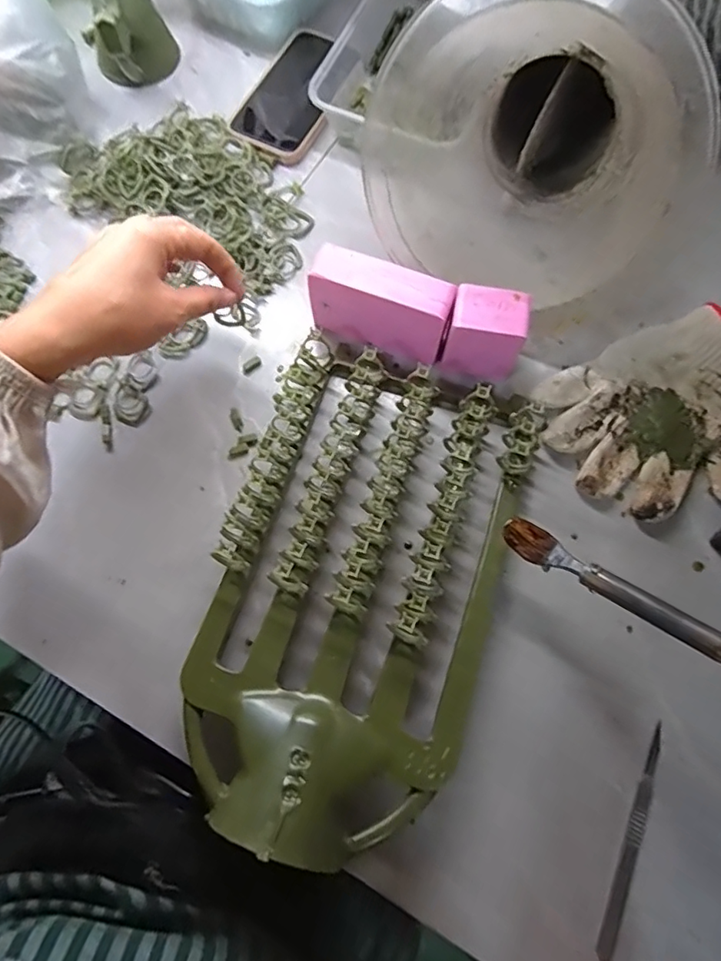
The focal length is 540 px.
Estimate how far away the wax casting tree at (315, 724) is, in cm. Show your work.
Opposite edges: (424, 368), (284, 865)
Real span ≈ 35.3 cm
Span in pixels = √((424 - 284)² + (865 - 368)²) = 516 px
Depth = focal length · real span / span in pixels = 540 · 35.3 / 516 = 36.9 cm
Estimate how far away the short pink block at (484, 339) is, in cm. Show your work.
Opposite edges: (499, 288), (476, 380)
Real span ≈ 7.3 cm
Span in pixels = √((499 - 476)² + (380 - 288)²) = 95 px
Depth = focal length · real span / span in pixels = 540 · 7.3 / 95 = 41.5 cm
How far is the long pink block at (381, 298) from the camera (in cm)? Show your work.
Opposite edges: (307, 282), (445, 330)
Real span ≈ 11.5 cm
Span in pixels = √((445 - 307)² + (330 - 282)²) = 146 px
Depth = focal length · real span / span in pixels = 540 · 11.5 / 146 = 42.5 cm
